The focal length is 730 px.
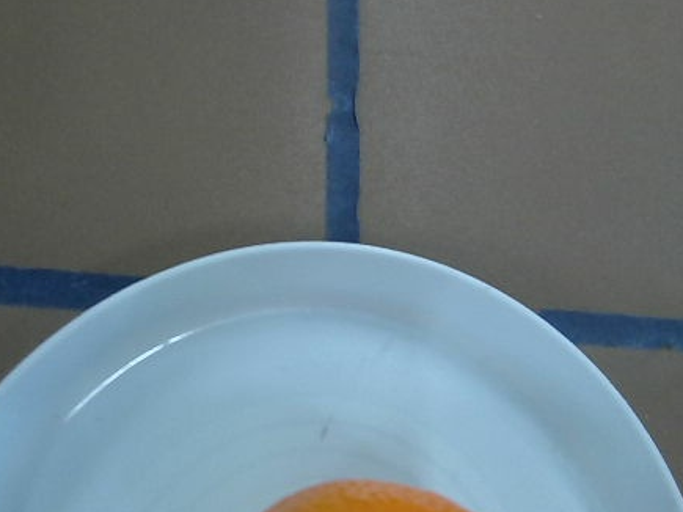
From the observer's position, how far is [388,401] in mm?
187

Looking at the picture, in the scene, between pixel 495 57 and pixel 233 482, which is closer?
pixel 233 482

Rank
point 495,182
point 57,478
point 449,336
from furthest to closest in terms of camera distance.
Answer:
point 495,182, point 449,336, point 57,478

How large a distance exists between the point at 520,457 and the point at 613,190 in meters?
0.088

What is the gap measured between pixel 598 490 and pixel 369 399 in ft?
0.208

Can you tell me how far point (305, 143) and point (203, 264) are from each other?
53 millimetres

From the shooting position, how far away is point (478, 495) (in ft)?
0.614

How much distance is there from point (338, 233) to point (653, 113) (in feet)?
0.371

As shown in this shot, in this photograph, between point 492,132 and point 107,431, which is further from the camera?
point 492,132

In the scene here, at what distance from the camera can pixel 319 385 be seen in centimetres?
18.3

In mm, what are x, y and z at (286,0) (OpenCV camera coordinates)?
(-16, -76, 216)

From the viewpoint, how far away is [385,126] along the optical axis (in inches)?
8.36

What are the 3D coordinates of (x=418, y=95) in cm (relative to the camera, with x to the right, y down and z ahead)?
(2.3, -4.8, 21.8)

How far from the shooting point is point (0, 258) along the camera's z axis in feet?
0.580

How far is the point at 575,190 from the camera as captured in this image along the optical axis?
8.72 inches

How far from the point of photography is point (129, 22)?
0.202m

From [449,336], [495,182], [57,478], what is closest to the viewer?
[57,478]

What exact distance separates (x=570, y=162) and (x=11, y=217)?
0.160m

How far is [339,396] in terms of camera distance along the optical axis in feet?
0.604

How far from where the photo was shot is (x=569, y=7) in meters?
0.239

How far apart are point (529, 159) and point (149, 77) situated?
0.372 feet

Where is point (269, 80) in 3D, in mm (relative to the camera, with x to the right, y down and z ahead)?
(-21, -50, 207)

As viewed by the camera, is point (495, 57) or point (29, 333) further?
point (495, 57)
